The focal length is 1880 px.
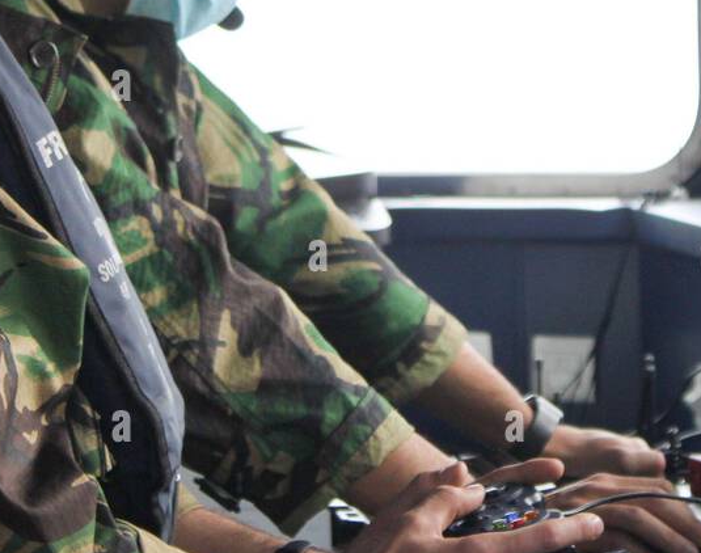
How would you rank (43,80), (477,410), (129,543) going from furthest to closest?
(477,410) → (43,80) → (129,543)

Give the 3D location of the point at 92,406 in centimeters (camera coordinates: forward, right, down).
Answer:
(154, -20, 10)

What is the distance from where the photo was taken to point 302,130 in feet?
10.3

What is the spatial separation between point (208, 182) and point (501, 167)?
1.12 meters

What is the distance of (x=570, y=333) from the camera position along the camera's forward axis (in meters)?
3.29

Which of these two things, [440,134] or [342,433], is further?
[440,134]

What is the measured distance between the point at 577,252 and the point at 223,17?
1034 millimetres

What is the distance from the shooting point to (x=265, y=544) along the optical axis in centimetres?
191

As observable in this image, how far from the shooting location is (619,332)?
3275 millimetres

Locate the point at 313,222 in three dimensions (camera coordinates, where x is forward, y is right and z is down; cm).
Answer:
(244, -5, -7)

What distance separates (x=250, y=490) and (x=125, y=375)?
652mm

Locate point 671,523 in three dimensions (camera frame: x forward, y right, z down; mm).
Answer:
(1850, 315, 243)

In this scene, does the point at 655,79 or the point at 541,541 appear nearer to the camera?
the point at 541,541

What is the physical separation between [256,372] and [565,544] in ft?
1.80

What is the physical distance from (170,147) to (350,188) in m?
0.80

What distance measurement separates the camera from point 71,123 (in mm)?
1997

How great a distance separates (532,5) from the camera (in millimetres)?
3788

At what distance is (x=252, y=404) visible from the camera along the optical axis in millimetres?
2116

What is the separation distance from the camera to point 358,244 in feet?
7.96

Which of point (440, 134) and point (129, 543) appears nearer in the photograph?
point (129, 543)

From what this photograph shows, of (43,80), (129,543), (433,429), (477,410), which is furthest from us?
(433,429)

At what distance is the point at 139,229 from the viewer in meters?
2.05

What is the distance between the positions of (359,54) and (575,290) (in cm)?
96
